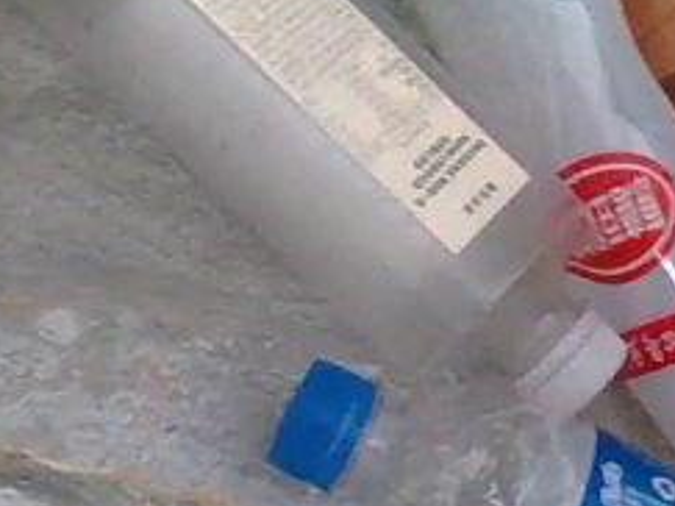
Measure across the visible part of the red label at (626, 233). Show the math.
True size ≈ 3.5 cm
Endpoints: (619, 154), (630, 279)
Size in the image = √((630 − 619)² + (279 − 154)²) = 125 px
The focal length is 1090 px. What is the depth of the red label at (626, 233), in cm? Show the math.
Depth = focal length × true size / size in the image = 1090 × 3.5 / 125 = 30.5 cm
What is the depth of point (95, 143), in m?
0.31
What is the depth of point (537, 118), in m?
0.31
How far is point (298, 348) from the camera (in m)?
0.31
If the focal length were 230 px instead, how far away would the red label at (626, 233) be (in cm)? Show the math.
Depth = focal length × true size / size in the image = 230 × 3.5 / 125 = 6.4 cm
